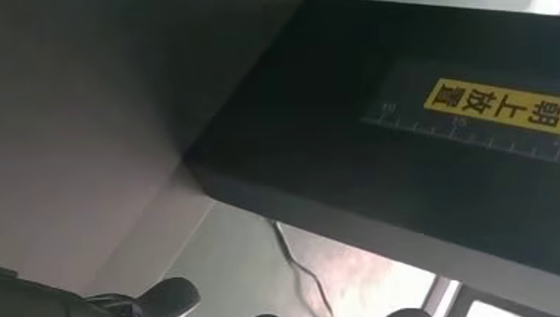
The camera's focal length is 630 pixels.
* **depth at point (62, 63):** 28.0 centimetres
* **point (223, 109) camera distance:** 36.6 centimetres
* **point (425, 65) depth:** 32.8 centimetres
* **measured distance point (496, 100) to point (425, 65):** 4.6 centimetres
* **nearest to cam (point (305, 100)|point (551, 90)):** point (551, 90)
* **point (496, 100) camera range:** 29.6 centimetres
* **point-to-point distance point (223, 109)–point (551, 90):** 17.4 centimetres
